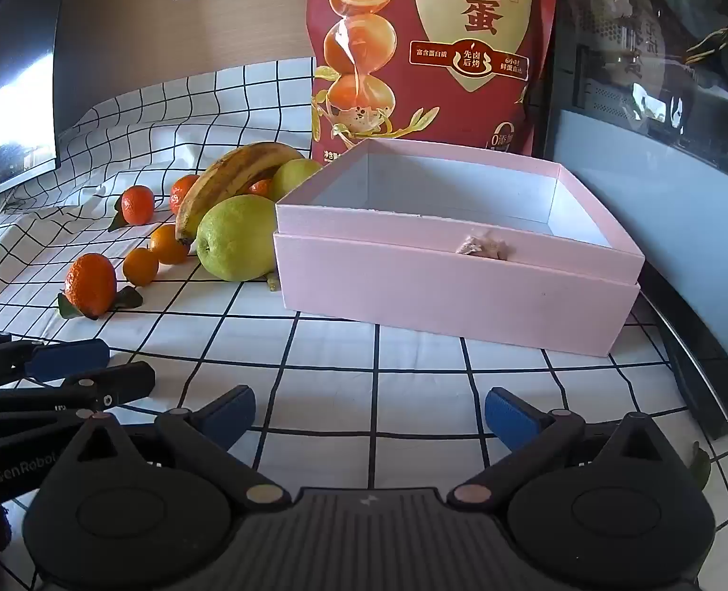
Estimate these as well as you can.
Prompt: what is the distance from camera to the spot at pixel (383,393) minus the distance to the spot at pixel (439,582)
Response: That's about 12.0 cm.

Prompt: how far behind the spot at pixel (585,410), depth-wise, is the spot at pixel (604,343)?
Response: Around 2.4 cm deeper.

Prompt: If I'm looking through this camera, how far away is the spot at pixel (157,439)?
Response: Roughly 6.8 cm from the viewpoint.

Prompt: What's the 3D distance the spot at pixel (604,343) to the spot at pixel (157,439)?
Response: 20.5 cm or so.

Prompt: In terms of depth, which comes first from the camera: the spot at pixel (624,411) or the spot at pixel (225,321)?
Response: Pretty sure it's the spot at pixel (624,411).

